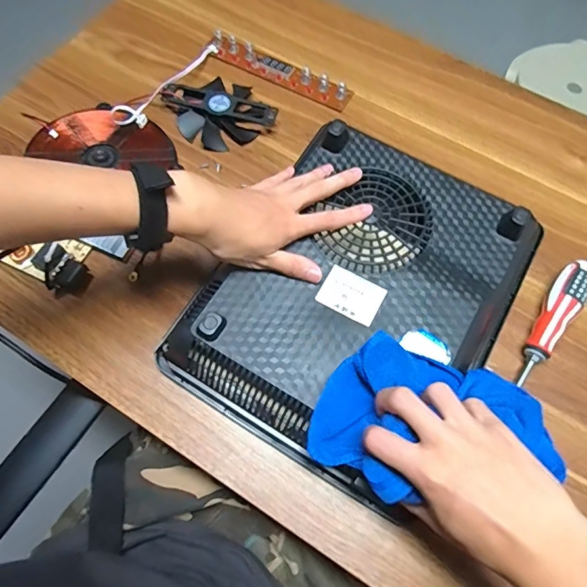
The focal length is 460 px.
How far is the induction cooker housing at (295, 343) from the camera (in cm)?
43.8
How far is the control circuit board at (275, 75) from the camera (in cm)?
59.0
